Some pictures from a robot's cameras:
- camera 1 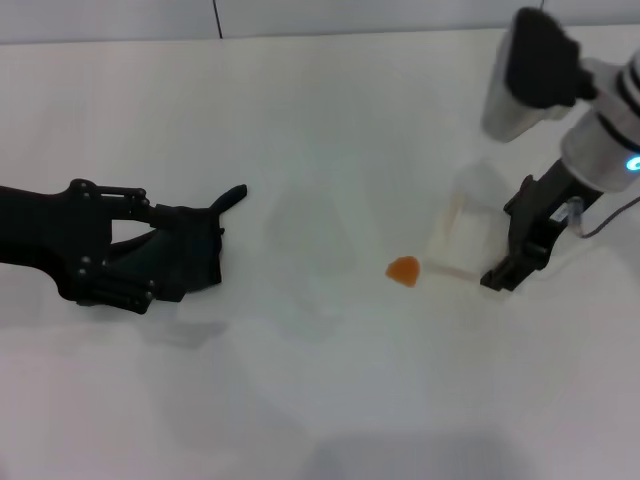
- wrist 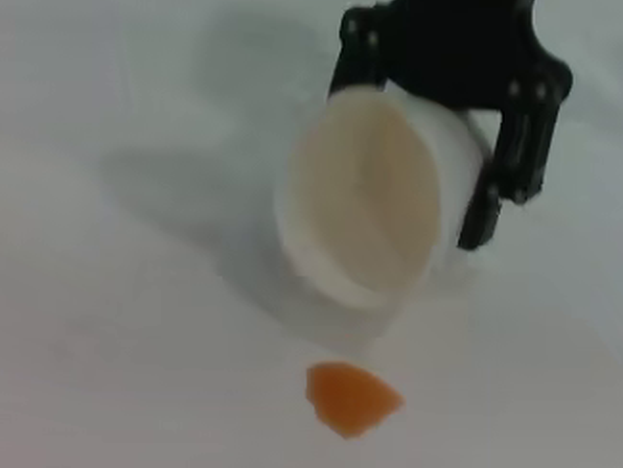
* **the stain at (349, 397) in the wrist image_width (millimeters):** 31
